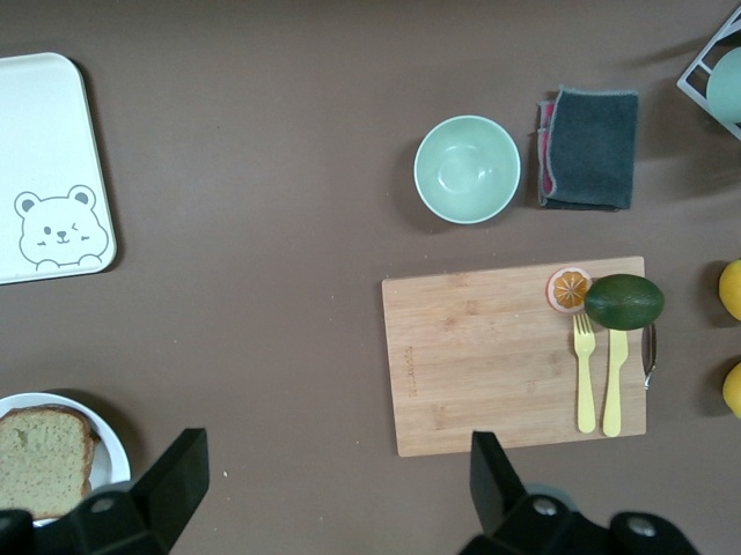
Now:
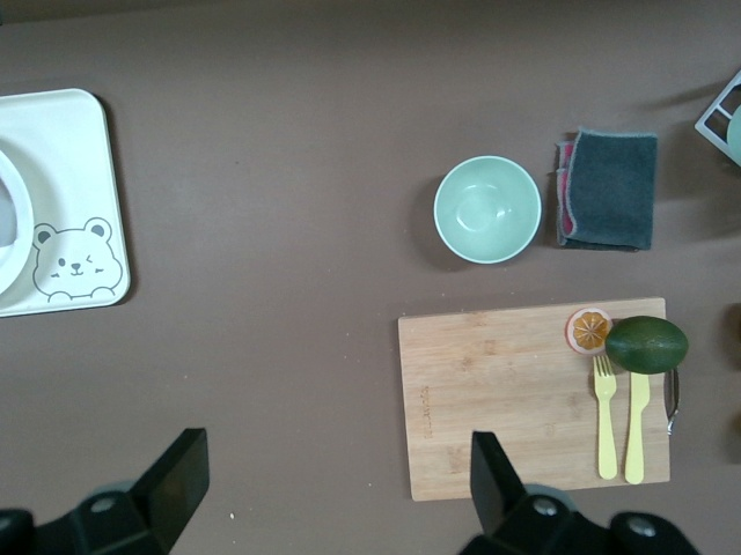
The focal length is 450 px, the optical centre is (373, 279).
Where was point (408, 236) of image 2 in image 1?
[390, 199]
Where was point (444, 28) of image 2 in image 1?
out of view
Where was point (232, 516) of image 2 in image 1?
[225, 474]
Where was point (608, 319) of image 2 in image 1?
[588, 278]
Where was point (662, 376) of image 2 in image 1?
[640, 333]
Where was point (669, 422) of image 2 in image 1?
[646, 377]
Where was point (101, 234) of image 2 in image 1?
[85, 201]
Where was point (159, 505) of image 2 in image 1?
on the gripper
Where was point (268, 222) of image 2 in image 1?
[250, 187]
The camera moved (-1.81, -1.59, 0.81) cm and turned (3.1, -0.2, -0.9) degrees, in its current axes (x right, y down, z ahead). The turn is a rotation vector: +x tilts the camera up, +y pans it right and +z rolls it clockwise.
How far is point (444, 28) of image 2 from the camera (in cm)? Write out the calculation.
Same point in image 1: out of view, so can't triangulate
Estimated depth ≈ 53.7 cm
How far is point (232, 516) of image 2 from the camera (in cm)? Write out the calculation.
Same point in image 1: (225, 474)
Lens distortion: small
With the camera's turn undone = (225, 474) rotated by (-3.1, 0.2, 0.9) degrees = (220, 501)
Parallax in y = 501 − 516 = -15 px
Pixels from centre = 501 − 279 = 222 px
Depth = (focal length × move down − pixels from centre × move ahead) ÷ parallax = (450 × (-1.59) − 222 × 0.81) ÷ (-15) = (-715.5 − 179.82) ÷ (-15) = -895.32 ÷ (-15) = 59.7 cm
